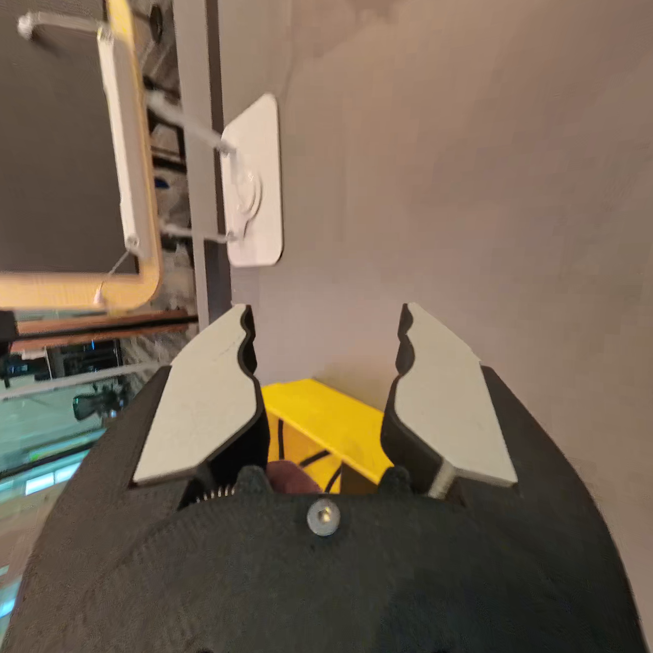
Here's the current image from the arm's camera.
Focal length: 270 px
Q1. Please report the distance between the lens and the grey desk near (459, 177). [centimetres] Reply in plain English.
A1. Close to 22.3 cm.

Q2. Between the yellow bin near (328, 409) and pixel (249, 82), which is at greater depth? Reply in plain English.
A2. My answer is pixel (249, 82).

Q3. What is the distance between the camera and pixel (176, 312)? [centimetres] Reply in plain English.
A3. Looks like 263.5 cm.

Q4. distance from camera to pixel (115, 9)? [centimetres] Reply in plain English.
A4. That's 27.3 cm.

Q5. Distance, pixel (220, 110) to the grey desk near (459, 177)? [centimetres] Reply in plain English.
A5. Roughly 45.2 cm in a straight line.

